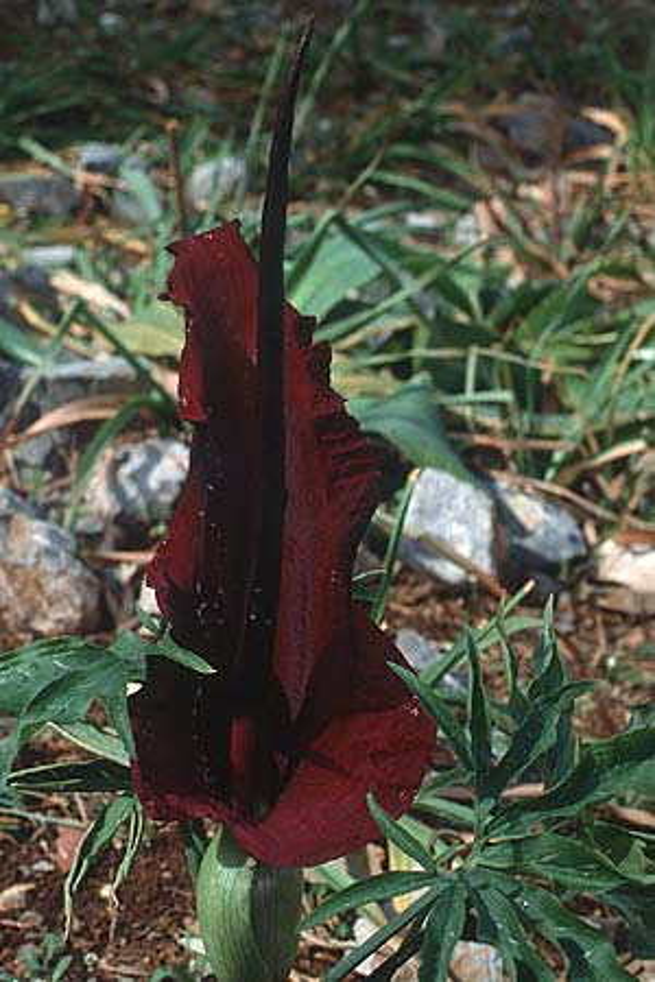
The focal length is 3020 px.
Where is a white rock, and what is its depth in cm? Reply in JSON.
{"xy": [448, 527], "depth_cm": 210.2}
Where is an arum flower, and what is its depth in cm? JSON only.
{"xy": [269, 575], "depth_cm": 139.1}
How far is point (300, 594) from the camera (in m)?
1.41
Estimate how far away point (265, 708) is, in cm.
141.6
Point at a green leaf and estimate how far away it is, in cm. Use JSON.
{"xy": [479, 719], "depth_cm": 141.3}
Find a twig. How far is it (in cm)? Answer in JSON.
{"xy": [177, 175], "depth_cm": 222.0}
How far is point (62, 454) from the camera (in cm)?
220.5
